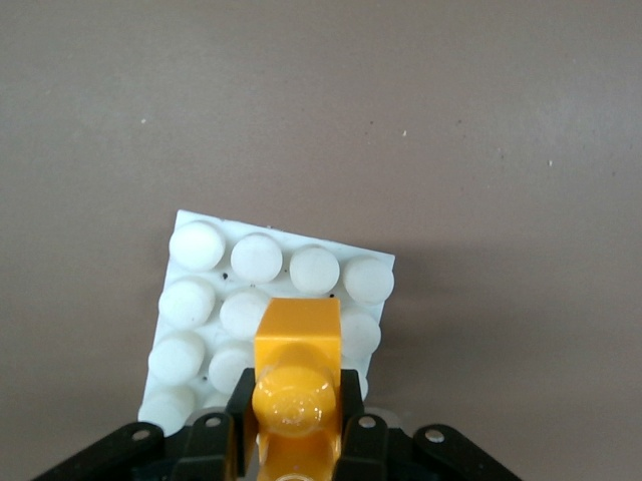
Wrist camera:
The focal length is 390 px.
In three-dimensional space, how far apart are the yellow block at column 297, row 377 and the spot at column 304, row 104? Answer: The distance of the yellow block at column 297, row 377 from the spot at column 304, row 104 is about 15.4 cm.
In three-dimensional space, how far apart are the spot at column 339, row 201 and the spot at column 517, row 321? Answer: The distance of the spot at column 339, row 201 from the spot at column 517, row 321 is about 14.2 cm.
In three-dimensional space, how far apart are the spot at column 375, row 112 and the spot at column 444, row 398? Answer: The distance of the spot at column 375, row 112 from the spot at column 444, row 398 is about 18.7 cm.
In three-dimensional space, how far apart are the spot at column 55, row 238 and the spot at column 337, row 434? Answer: The distance of the spot at column 55, row 238 from the spot at column 337, row 434 is about 18.4 cm.
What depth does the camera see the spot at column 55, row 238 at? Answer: The distance from the camera to the spot at column 55, row 238 is 21.1 cm.
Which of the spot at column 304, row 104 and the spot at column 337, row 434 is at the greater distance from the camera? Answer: Depth comparison of the spot at column 304, row 104 and the spot at column 337, row 434: the farther is the spot at column 304, row 104.
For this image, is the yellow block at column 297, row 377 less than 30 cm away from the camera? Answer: yes
